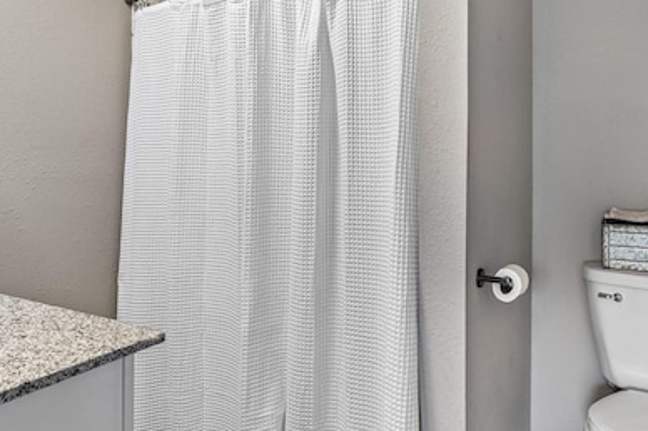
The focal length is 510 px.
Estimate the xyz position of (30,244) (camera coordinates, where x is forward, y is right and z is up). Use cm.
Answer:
(165, -92, -9)

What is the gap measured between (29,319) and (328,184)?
0.79 meters

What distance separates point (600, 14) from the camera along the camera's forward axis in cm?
185

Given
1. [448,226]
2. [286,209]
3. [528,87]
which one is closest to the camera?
[448,226]

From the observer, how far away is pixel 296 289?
59.1 inches

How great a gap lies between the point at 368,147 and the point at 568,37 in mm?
1126

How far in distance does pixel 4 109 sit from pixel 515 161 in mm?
1652

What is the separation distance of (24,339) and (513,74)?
155 centimetres

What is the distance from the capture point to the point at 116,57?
182 cm

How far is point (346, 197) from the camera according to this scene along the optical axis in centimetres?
140

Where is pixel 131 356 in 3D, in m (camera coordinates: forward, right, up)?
(0.88, -0.32, -0.23)

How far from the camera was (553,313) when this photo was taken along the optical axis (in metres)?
2.05

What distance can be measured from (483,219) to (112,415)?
0.98 metres

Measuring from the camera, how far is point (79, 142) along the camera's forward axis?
1.74 m

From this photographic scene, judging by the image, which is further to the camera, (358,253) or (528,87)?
(528,87)

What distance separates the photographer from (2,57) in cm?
151

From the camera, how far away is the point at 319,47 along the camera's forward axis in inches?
55.2

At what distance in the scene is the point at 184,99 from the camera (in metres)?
1.71

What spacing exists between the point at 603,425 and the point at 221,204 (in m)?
1.32

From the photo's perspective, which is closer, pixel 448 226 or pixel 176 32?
pixel 448 226

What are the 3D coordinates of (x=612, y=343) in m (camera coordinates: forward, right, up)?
(1.79, 0.99, -0.43)

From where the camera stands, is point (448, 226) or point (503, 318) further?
point (503, 318)

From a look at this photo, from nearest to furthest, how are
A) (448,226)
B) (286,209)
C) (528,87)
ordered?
(448,226) < (286,209) < (528,87)
